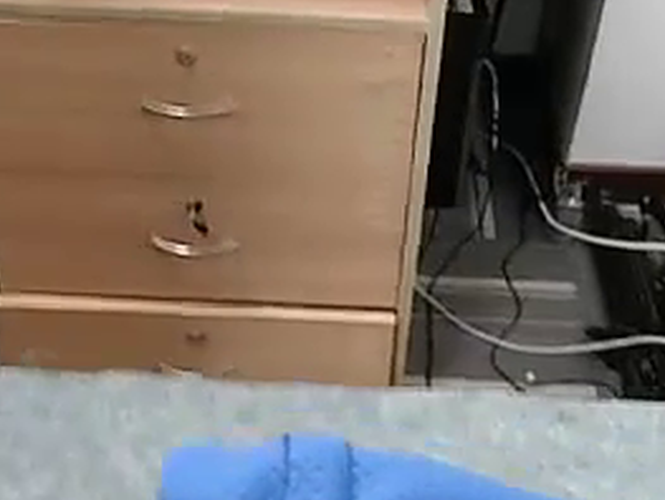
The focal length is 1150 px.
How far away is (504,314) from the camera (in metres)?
1.641

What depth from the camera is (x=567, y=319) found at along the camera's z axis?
5.357 ft

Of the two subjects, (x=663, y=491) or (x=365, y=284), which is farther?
(x=365, y=284)

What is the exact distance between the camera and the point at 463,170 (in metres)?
1.687

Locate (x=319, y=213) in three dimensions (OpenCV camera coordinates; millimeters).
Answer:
(-15, -44, 1396)

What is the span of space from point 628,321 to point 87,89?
79.5 centimetres

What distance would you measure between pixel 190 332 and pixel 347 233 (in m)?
0.255

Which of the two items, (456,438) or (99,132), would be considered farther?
(99,132)

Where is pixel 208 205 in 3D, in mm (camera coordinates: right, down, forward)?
(-151, -54, 1402)

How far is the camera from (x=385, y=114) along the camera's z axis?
1.309 m

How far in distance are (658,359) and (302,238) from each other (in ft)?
1.650

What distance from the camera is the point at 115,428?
603 millimetres

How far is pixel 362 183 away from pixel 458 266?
1.335 feet

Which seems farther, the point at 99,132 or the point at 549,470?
the point at 99,132

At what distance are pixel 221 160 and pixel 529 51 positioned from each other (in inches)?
22.32

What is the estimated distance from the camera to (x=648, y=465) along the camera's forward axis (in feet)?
1.910

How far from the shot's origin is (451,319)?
164.0 cm

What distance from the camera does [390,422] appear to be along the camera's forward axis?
60.7cm

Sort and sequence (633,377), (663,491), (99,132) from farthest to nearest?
(633,377), (99,132), (663,491)

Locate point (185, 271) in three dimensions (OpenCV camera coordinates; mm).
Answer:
(-187, 28, 1463)

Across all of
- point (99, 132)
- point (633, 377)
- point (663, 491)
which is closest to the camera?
point (663, 491)

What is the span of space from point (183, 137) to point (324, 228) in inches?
8.05

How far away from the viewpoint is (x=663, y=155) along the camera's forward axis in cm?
160.3
